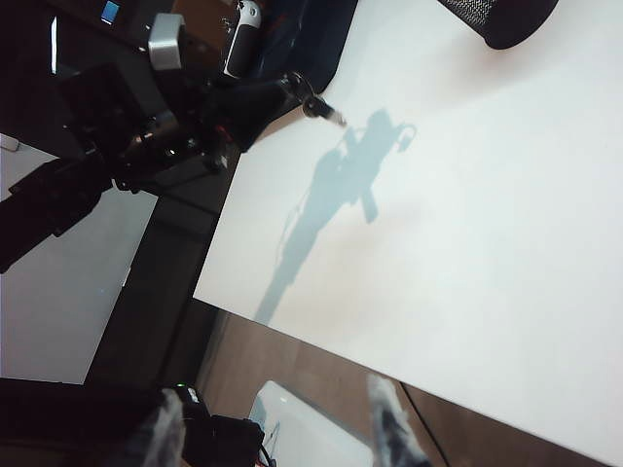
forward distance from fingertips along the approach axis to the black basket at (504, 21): 39.6 cm
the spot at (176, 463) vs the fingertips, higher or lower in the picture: lower
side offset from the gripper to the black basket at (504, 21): right: 17.5 cm
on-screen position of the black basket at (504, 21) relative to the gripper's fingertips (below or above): above
